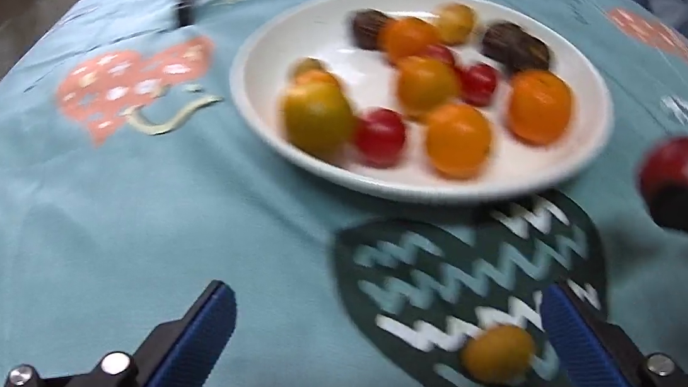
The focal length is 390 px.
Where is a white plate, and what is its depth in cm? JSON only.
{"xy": [311, 30], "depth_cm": 30.8}
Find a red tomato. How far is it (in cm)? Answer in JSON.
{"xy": [378, 139], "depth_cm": 20.0}
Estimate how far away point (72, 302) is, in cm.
14.4
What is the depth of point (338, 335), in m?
0.155
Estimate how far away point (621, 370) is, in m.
0.066
